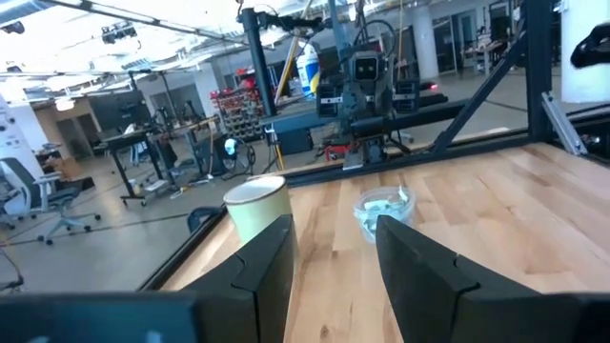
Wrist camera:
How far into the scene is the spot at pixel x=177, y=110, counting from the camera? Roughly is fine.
The camera is 3.8 meters from the spot at pixel x=177, y=110.

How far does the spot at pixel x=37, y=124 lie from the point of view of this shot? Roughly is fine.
The camera is 3.7 meters from the spot at pixel x=37, y=124.

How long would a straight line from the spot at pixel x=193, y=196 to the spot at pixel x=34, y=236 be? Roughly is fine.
Just about 1.6 meters.

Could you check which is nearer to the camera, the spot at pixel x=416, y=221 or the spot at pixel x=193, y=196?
The nearer one is the spot at pixel x=416, y=221.

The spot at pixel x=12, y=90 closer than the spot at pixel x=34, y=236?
No

